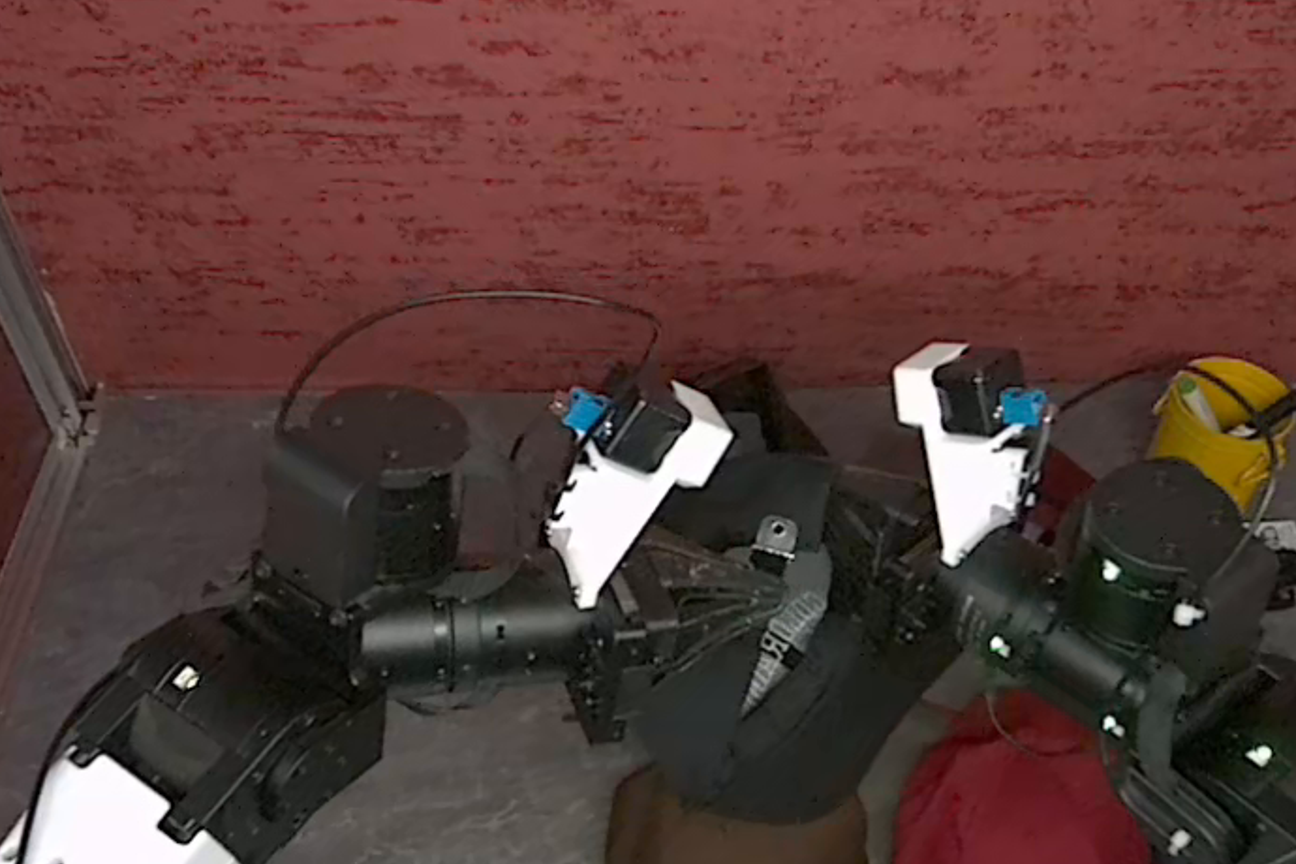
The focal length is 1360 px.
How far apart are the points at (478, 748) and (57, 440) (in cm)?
55.3
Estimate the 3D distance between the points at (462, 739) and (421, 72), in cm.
49.7
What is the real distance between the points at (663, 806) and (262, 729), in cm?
45.4
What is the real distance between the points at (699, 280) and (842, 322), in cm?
13.1
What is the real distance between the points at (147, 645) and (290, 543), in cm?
6.9
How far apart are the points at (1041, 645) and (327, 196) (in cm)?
74.0
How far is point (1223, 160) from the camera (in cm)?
106.7
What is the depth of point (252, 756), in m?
0.46
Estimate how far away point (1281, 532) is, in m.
1.13
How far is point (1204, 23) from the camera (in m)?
0.98
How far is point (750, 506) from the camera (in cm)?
67.6
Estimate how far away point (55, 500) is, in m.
1.21
